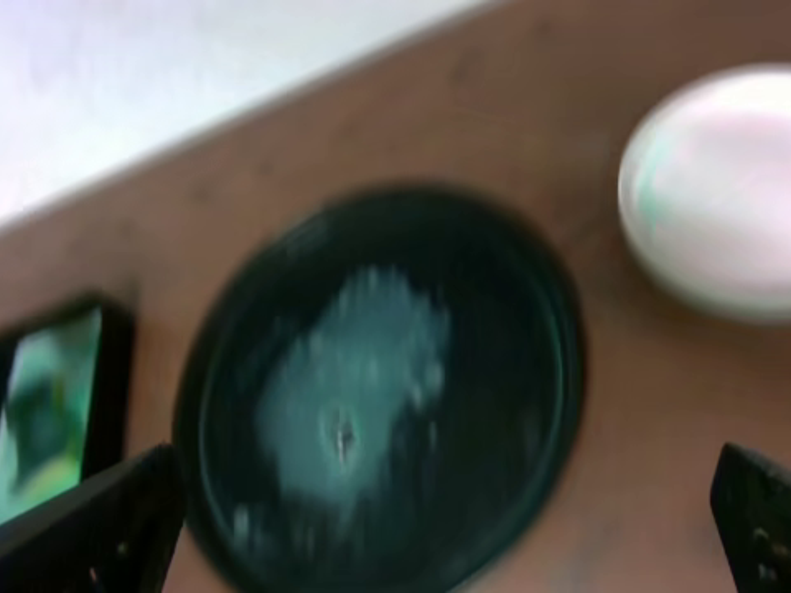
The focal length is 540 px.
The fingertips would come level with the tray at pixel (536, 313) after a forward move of 29 centimeters.
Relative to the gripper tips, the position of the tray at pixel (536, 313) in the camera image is higher.
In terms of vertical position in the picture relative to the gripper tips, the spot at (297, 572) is further down.
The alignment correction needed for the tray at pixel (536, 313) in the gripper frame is 7 centimeters to the right and 11 centimeters down.
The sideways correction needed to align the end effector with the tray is 7 centimeters to the right.
